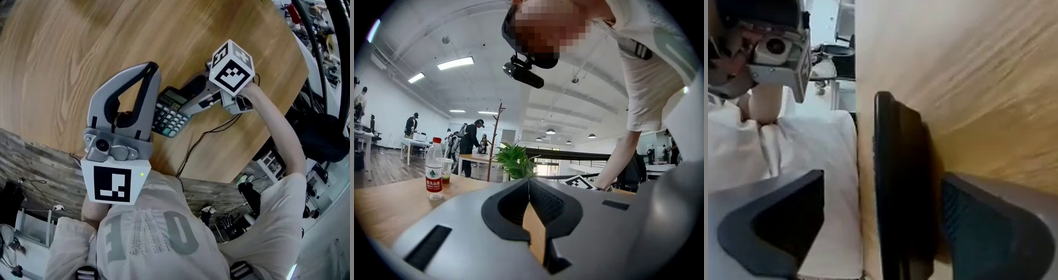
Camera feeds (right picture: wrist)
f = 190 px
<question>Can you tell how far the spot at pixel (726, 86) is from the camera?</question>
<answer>I'd say 14.6 centimeters.</answer>
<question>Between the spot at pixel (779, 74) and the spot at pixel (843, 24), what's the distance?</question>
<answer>Estimated: 369.8 centimeters.</answer>
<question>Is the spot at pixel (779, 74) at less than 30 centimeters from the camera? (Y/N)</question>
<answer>Y.</answer>
